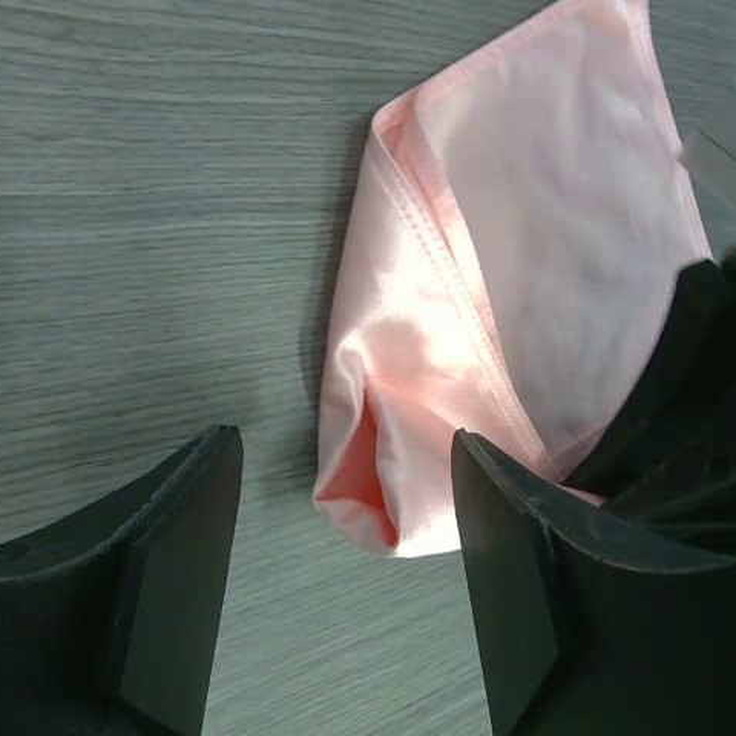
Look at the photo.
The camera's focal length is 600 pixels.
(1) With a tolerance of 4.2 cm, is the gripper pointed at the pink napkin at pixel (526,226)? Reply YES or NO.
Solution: NO
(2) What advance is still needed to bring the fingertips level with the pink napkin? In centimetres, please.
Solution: About 12.1 cm
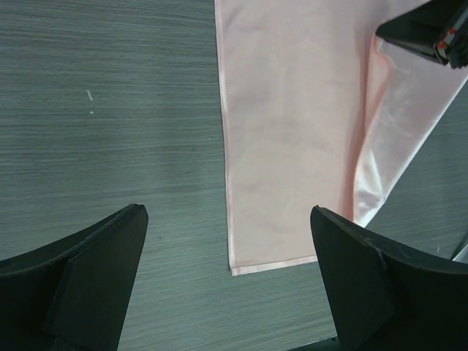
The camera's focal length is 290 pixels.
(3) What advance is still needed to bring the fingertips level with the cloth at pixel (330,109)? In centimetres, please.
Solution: About 23.7 cm
